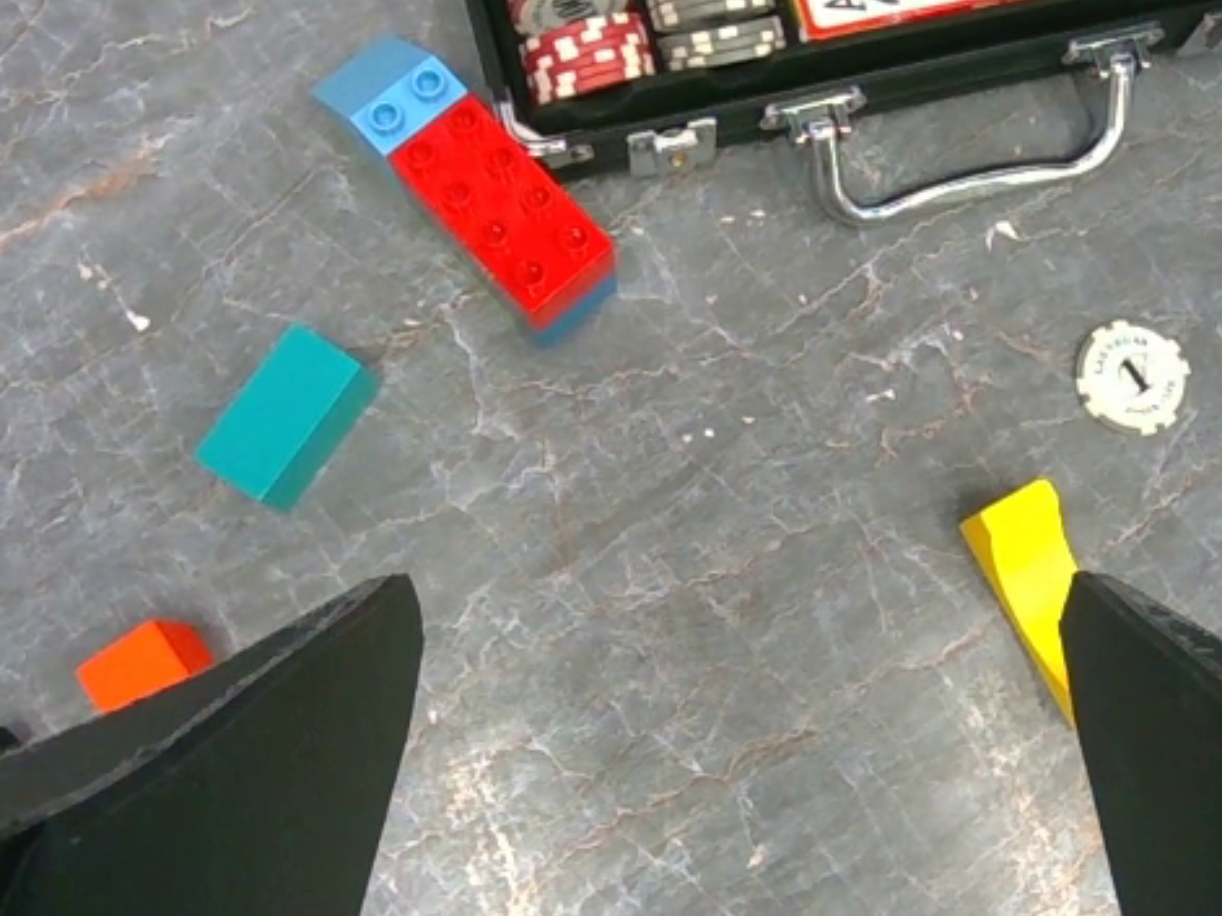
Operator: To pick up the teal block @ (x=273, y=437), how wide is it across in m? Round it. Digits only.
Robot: 0.03
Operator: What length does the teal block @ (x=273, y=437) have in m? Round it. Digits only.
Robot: 0.05
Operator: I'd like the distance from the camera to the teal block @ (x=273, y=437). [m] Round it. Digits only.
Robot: 0.33
